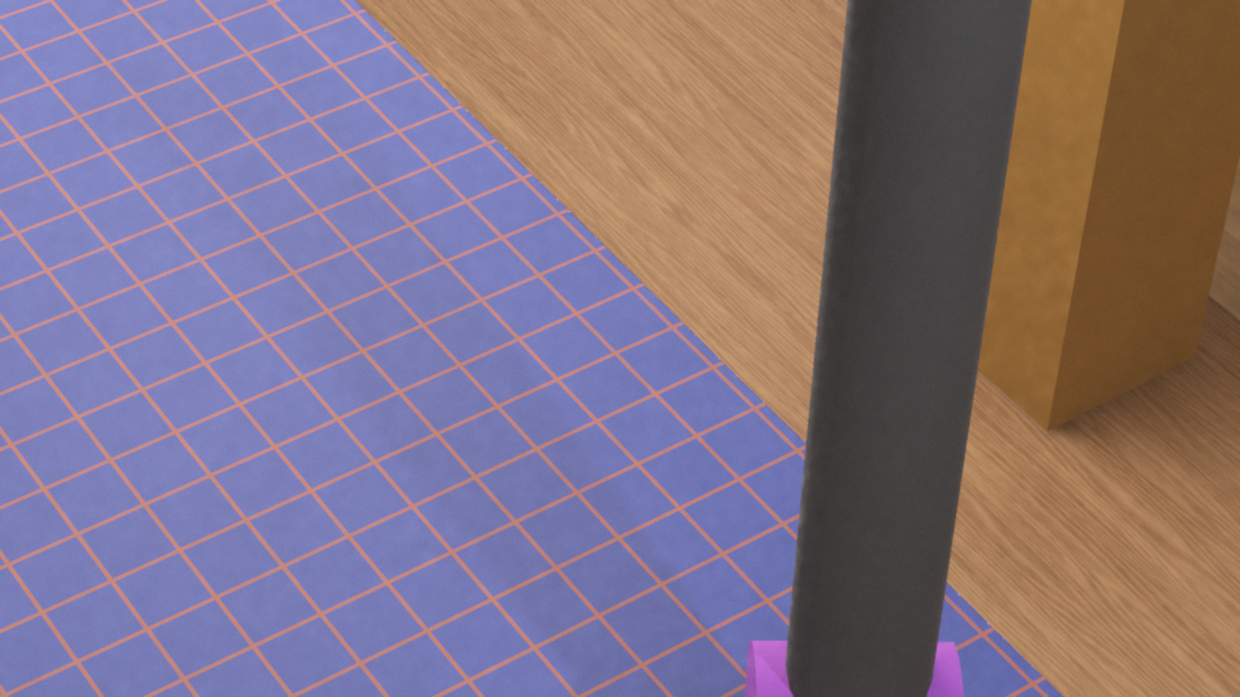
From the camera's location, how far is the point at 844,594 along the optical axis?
119.7 centimetres

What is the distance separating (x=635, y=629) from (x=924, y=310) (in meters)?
0.473

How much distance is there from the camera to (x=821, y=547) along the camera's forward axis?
46.83 inches

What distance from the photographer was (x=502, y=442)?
161.5 centimetres

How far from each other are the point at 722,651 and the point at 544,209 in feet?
1.227

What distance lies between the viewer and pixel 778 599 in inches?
60.33

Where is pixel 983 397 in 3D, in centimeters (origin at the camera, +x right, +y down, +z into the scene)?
(38.1, 5.1, 296.6)

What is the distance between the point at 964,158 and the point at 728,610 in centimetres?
53.6

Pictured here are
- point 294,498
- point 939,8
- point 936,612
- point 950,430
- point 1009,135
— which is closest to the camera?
point 939,8

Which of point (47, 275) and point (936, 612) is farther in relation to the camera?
point (47, 275)

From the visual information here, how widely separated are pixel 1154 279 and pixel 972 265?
1836 mm

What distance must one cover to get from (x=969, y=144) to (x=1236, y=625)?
1803 millimetres

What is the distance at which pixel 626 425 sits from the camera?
1.627 metres

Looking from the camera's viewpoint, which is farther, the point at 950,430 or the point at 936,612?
the point at 936,612

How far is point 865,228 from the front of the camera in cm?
106.8

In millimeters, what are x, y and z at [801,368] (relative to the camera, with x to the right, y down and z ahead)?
(192, 21, 2991)

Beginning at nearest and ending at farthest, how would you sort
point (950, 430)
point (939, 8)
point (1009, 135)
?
point (939, 8)
point (1009, 135)
point (950, 430)

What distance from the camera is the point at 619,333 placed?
1.684 meters

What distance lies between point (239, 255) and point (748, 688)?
0.547 m

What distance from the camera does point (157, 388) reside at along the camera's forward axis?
1.640 meters

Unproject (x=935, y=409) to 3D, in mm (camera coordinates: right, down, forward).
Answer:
(125, 24, 1124)

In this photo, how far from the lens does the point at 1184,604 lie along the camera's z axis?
276.0cm

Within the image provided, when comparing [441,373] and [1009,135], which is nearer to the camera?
[1009,135]
